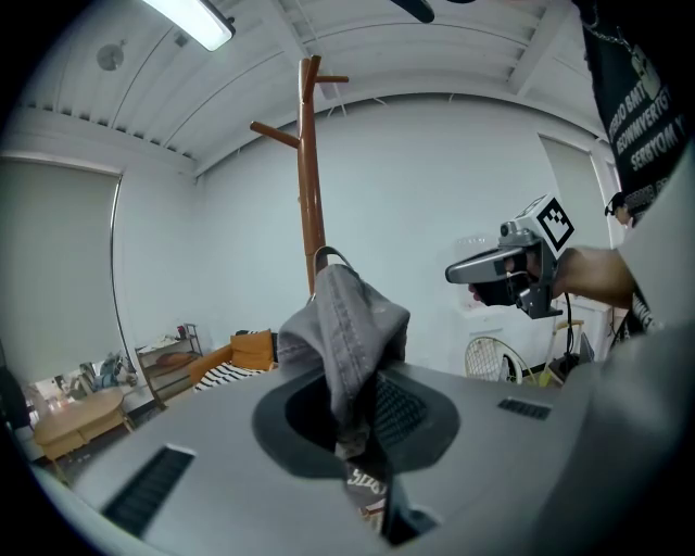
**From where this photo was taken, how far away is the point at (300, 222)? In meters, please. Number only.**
1.354

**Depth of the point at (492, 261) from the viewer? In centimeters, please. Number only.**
16.4

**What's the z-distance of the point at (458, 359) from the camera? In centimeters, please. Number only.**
105.2

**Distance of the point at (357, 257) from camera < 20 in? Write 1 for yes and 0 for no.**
0

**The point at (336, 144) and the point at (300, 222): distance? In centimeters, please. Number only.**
78.8

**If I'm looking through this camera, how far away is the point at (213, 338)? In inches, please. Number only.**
66.2

